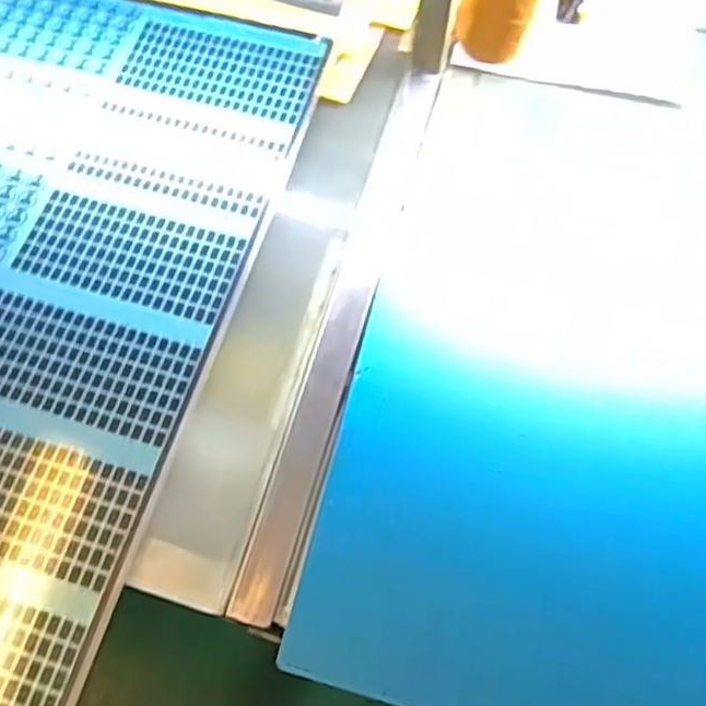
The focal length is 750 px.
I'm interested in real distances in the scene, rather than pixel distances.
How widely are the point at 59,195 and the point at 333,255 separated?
0.784ft

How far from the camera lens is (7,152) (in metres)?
0.624

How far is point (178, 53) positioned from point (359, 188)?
0.734ft

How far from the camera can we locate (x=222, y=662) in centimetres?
125.8

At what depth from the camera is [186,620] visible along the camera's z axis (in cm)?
125.7

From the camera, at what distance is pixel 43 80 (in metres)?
0.652

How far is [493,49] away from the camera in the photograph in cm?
66.1

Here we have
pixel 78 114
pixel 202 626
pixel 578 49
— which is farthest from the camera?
pixel 202 626

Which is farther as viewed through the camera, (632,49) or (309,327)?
(632,49)

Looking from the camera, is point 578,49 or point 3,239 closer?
point 3,239

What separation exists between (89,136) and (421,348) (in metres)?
0.386

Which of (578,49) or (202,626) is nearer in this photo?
(578,49)

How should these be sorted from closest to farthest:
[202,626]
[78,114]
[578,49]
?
1. [78,114]
2. [578,49]
3. [202,626]

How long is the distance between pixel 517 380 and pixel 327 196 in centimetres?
34.2

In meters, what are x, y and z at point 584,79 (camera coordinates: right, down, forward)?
(0.220, -0.262, 0.705)

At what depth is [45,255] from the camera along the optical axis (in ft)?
1.961

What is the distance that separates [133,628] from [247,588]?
0.838 m

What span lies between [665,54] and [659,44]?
1.1 cm

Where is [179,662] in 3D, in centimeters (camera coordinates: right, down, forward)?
(-28.2, 49.4, 124.7)

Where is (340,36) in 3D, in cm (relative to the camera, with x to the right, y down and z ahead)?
(-1.2, -29.8, 67.9)

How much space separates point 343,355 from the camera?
0.563 m

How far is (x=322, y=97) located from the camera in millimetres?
653

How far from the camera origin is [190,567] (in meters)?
0.503
